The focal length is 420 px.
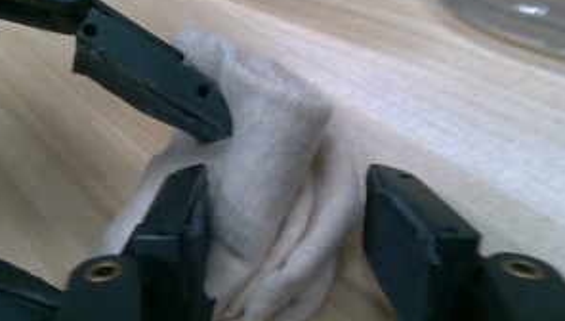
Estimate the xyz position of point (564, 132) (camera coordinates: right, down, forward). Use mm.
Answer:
(70, -7, 109)

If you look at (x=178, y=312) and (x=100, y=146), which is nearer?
(x=178, y=312)

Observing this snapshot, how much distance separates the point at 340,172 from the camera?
0.307 ft

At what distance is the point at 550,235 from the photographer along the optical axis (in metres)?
0.100

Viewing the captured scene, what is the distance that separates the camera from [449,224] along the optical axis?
6.7 cm

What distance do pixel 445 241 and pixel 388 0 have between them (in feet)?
0.335

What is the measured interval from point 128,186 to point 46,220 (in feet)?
0.120

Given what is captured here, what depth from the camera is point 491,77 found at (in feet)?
0.394

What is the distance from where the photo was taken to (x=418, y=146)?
11.8 centimetres

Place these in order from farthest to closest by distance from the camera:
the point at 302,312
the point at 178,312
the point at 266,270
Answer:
the point at 302,312
the point at 266,270
the point at 178,312

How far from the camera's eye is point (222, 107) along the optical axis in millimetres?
97

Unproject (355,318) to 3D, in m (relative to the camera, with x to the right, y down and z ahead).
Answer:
(0.018, 0.039, 0.104)

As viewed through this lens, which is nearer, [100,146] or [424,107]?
[424,107]

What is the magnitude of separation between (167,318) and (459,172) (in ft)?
0.272

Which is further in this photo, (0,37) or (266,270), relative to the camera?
(0,37)

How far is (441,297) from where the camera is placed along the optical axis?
0.216 feet

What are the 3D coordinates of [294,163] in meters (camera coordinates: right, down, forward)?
(0.002, 0.001, 0.080)

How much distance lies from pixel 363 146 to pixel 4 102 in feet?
0.546

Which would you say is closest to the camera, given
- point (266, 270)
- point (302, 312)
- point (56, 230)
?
point (266, 270)

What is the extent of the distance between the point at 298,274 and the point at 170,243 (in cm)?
3.2

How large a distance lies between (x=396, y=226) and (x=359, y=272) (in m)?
0.038

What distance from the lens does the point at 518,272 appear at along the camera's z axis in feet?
0.209

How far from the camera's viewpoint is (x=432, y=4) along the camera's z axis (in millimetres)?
136
